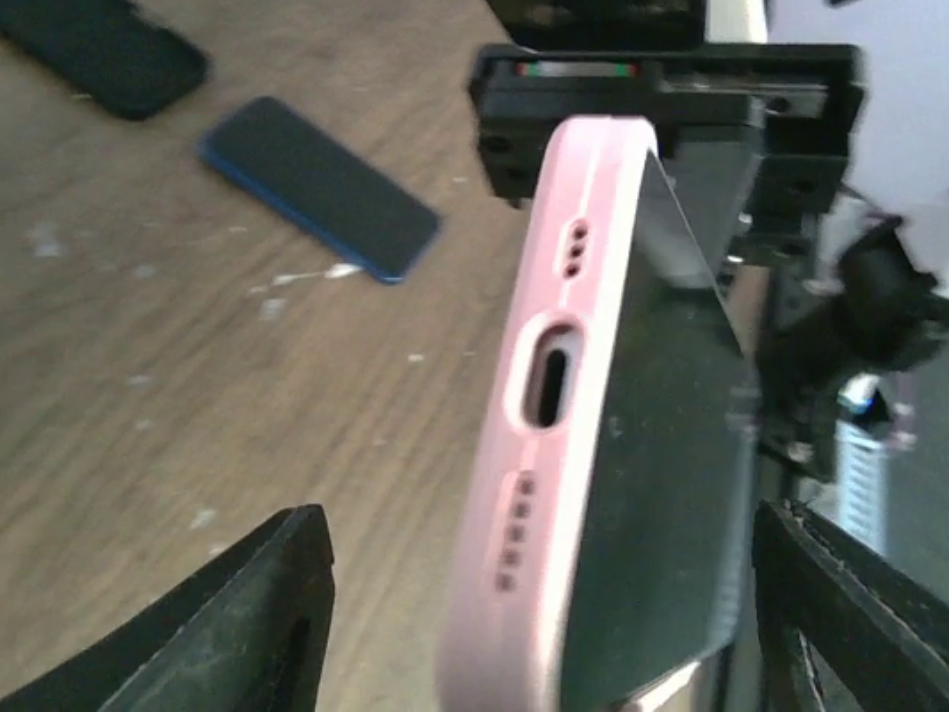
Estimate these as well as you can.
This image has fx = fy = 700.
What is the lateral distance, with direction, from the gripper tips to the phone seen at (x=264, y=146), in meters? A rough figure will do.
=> left: 0.17 meters
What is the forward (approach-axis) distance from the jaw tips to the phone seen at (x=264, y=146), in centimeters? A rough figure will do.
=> ~36 centimeters
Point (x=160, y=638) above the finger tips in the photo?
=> no
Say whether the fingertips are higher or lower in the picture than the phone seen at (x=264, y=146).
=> lower
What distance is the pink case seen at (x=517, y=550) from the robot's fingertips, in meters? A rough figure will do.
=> ~0.03 meters
